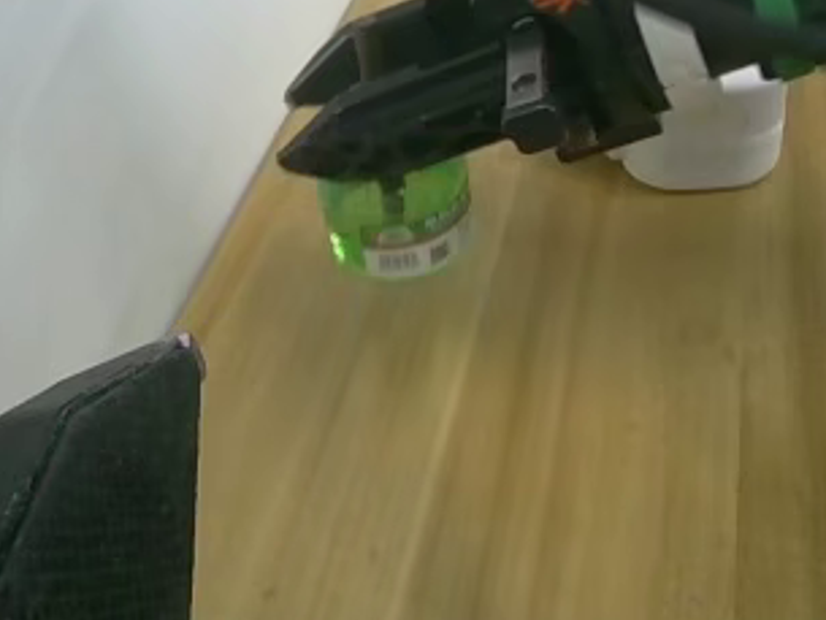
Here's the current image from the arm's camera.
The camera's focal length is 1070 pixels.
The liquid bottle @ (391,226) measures 4.3 cm across.
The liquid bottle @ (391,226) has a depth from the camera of 31.7 cm.
